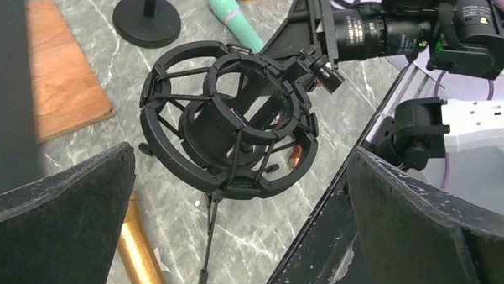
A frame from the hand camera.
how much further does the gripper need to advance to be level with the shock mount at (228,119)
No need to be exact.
2 cm.

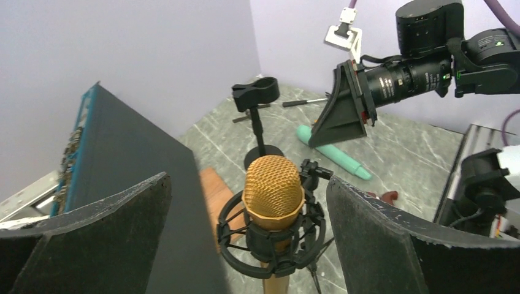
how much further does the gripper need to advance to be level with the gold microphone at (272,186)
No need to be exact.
2 cm.

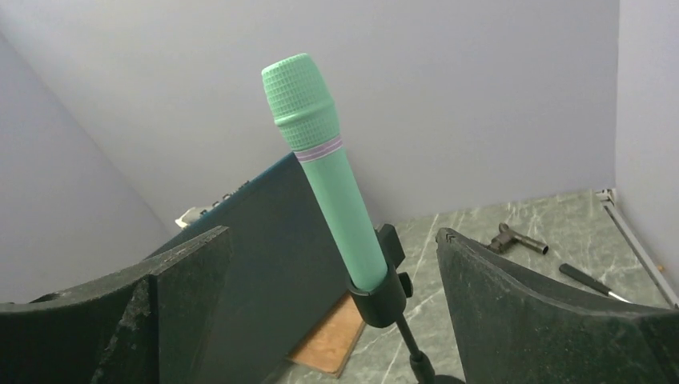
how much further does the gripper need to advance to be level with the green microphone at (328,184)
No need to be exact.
8 cm.

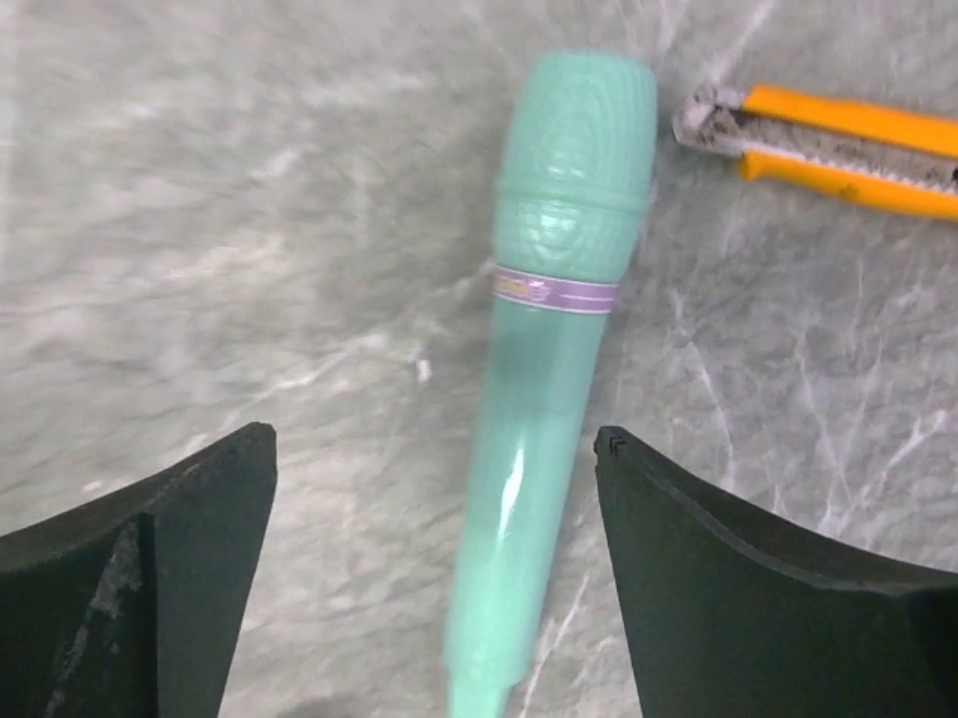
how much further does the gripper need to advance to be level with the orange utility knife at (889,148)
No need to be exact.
10 cm.

